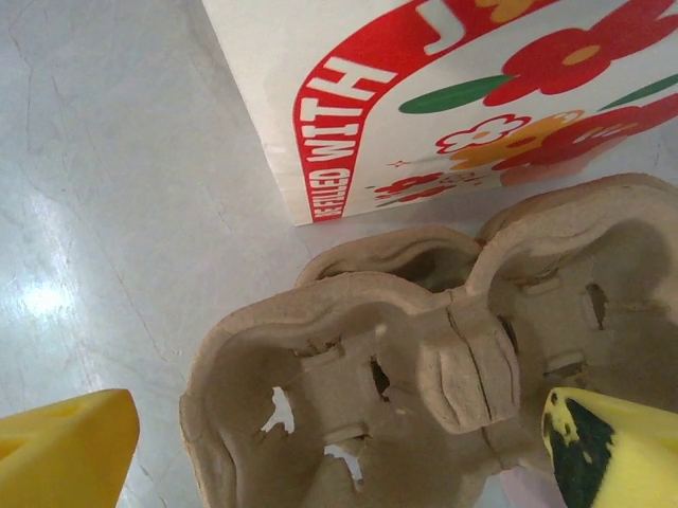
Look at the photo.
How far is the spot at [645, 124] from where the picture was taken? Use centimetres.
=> 19.6
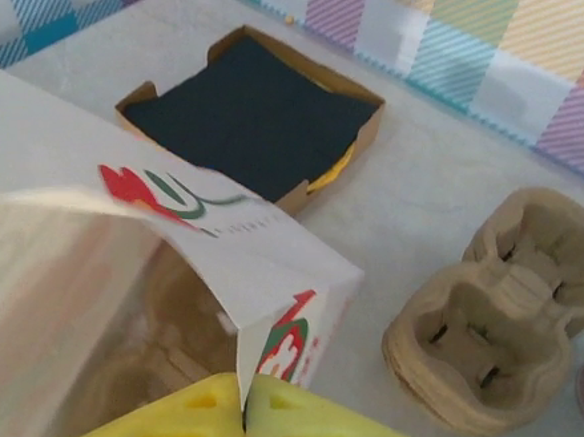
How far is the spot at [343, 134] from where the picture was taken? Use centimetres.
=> 54.8
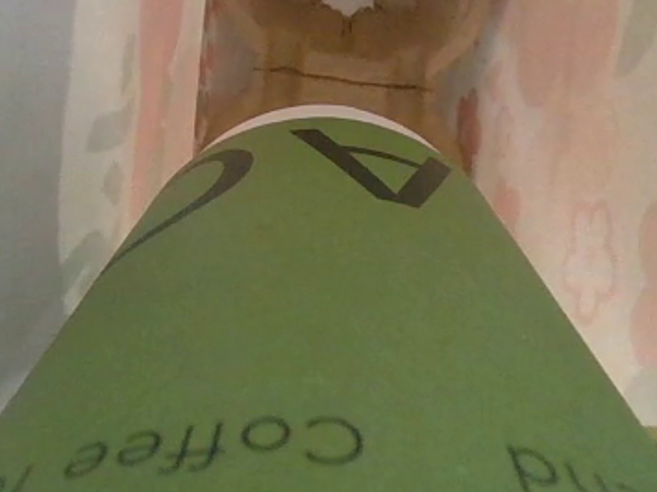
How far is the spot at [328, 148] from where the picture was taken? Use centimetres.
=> 9.5
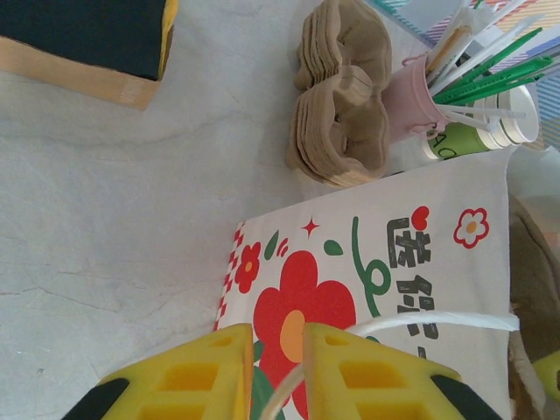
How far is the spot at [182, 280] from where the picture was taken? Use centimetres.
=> 32.0
